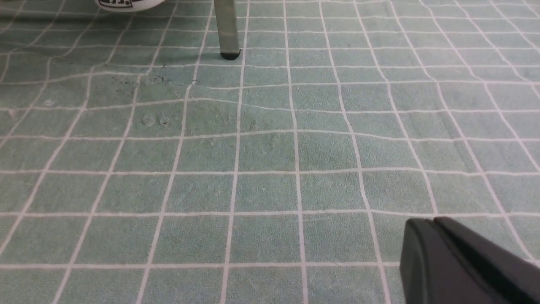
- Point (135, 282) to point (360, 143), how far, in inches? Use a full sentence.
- Point (135, 282) and point (360, 143) sit about 8.0 inches from each other.
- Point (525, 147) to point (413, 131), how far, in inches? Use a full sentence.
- Point (525, 147) and point (413, 131) sit about 3.7 inches from each other.
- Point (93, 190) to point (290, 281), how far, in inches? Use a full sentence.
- Point (93, 190) and point (290, 281) sit about 6.5 inches from each other.
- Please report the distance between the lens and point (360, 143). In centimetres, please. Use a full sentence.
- The distance from the camera to point (360, 143) is 32.6 centimetres.
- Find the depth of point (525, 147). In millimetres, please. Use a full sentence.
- Relative to the camera, point (525, 147) sits at a depth of 332 millimetres.
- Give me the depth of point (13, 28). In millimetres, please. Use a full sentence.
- Relative to the camera, point (13, 28) sits at a depth of 483 millimetres.
